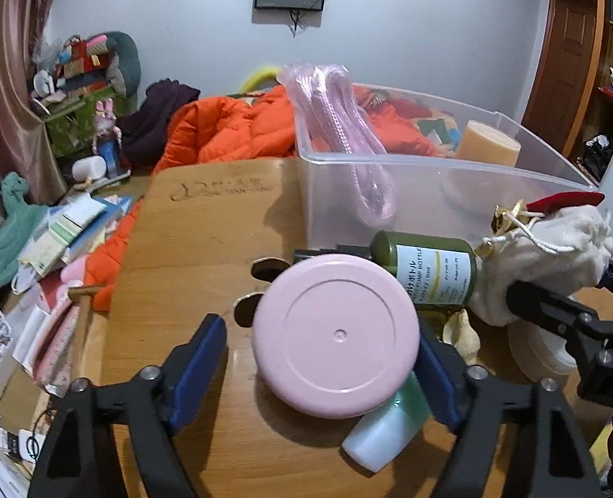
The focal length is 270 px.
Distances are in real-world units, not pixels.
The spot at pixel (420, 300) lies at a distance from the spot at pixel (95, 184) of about one thousand seven millimetres.
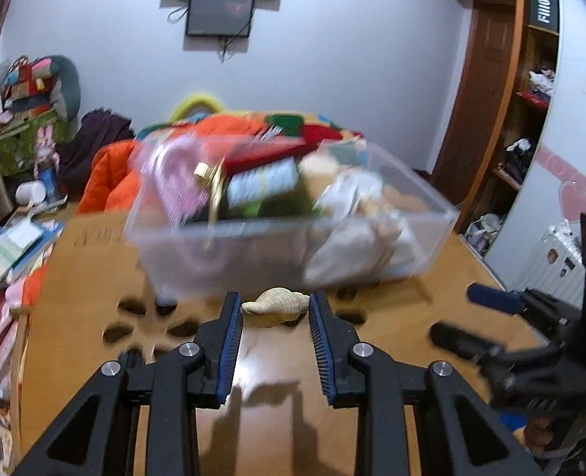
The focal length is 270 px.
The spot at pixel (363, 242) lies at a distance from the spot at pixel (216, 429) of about one hundred sixty-seven millimetres.
